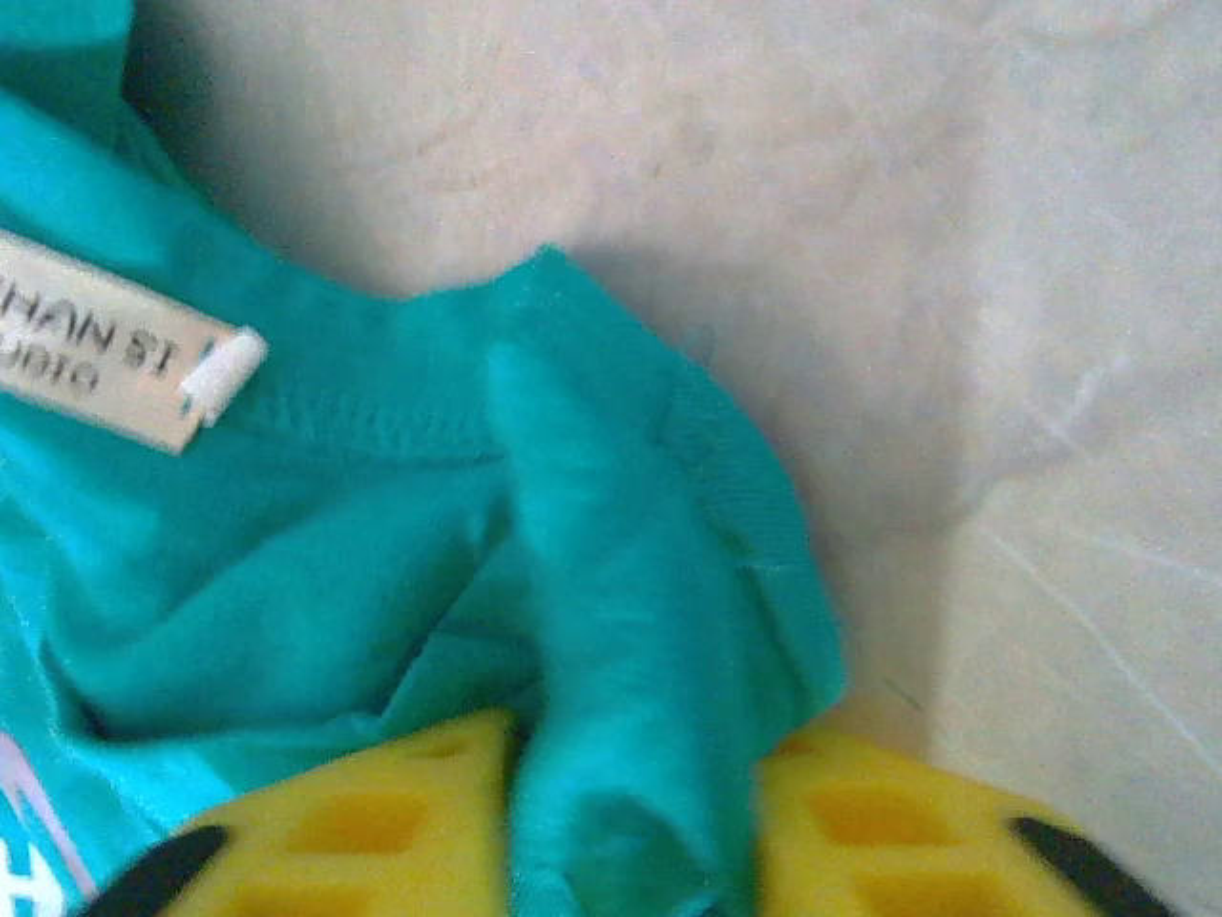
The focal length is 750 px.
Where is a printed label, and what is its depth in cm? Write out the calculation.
Position in the image: (105, 344)
Edge pixels: (82, 421), (136, 284)
Apparent size = √((136 - 82)² + (421 - 284)²) = 147 px
Real size ≈ 1.8 cm
Distance = focal length · real size / apparent size = 750 · 1.8 / 147 = 9.2 cm
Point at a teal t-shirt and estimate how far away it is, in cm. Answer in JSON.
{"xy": [631, 650], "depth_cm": 6.9}
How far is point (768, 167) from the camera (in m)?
0.075
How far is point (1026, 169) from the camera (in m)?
0.063
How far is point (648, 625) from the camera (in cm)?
7.0
